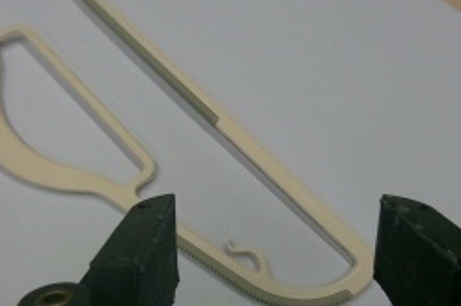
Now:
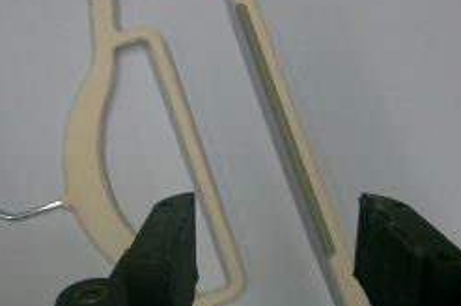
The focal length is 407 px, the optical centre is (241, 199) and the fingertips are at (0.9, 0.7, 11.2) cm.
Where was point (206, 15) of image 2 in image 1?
[60, 8]
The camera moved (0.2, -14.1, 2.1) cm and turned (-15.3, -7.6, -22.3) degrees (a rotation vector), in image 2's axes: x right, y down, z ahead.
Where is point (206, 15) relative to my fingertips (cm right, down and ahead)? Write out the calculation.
Match in image 1: (60, 8)
Lens distortion: small
Without the rotation = (60, 8) rotated by (15.3, 7.6, 22.3) degrees = (211, -191)
Disparity in y = -191 − 15 = -206 px
Pixels from centre = -191 − 199 = -390 px
Depth = (focal length × move down − pixels from centre × move ahead) / disparity = (407 × (-14.1) − (-390) × 2.1) / (-206) = (-5738.7 − (-819)) / (-206) = -4919.7 / (-206) = 23.9 cm
Right of the camera = (x − centre x) × depth / focal length = (206 − 241) × 23.9 / 407 = -2.1 cm
Down from the camera = (y − centre y) × depth / focal length = (15 − 199) × 23.9 / 407 = -10.8 cm
From the fingertips = (right, down, depth) − fingertips = (-2.1, -10.8, 23.9) − (0.9, 0.7, 11.2) = (-3.0, -11.5, 12.7) cm
Between the fingers? no
